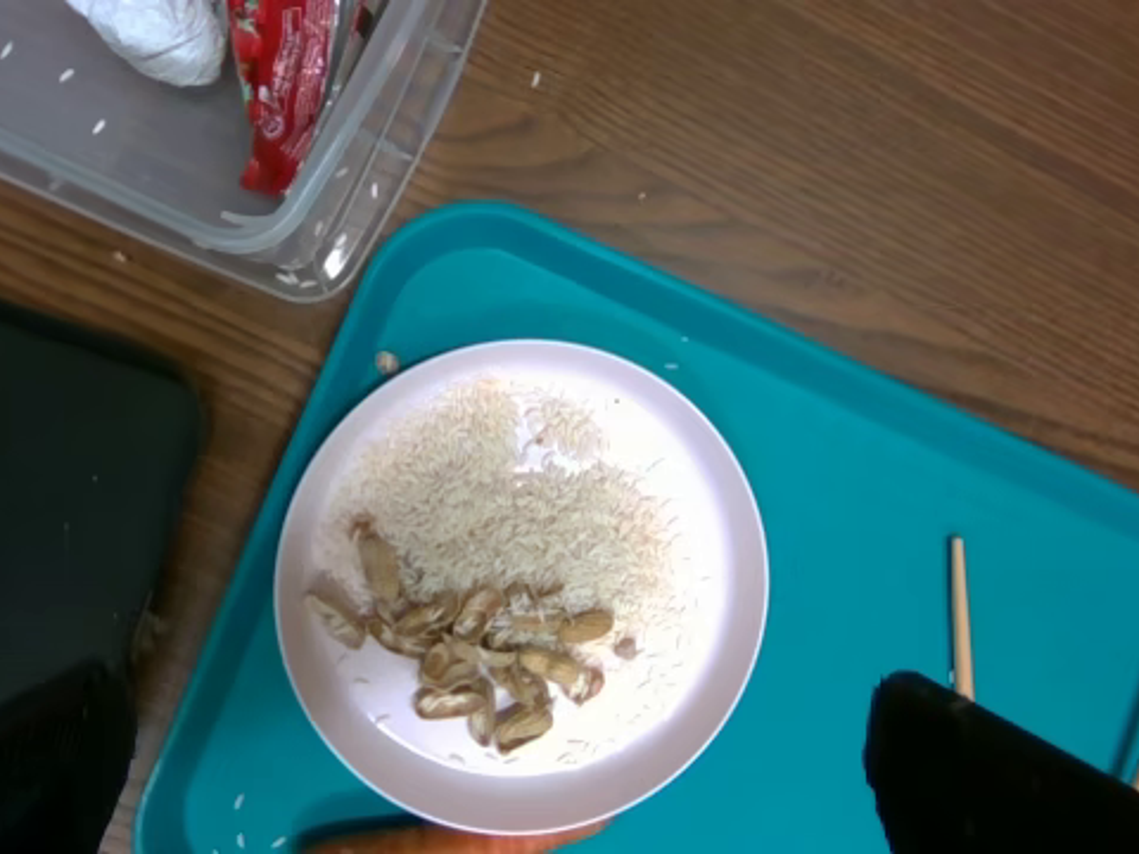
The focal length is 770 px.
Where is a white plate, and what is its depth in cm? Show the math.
Position in the image: (414, 757)
Edge pixels: (276, 588), (767, 588)
Apparent span = 767 - 276 = 491 px
Physical span ~ 18.7 cm
Distance from the camera = focal length * physical span / apparent span = 770 * 18.7 / 491 = 29.3 cm
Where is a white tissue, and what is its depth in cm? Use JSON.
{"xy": [164, 36], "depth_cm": 25.1}
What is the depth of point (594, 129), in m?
0.311
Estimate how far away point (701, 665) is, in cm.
30.6
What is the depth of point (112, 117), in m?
0.284
